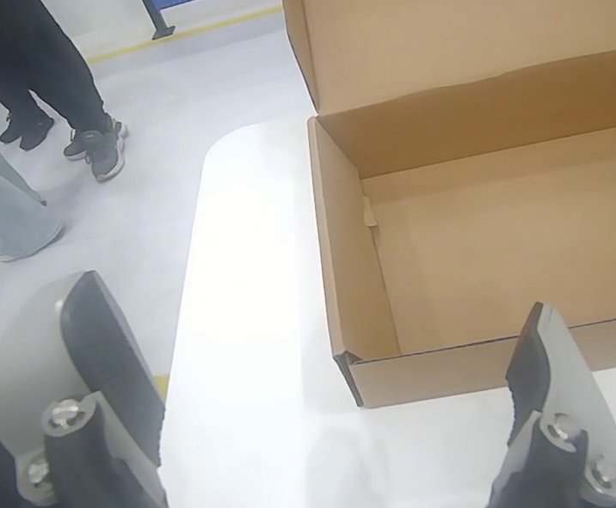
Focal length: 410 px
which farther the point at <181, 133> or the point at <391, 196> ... the point at <181, 133>
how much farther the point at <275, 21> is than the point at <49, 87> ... 3.0 feet
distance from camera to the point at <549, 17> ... 1.1 feet
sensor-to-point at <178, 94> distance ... 7.2 feet
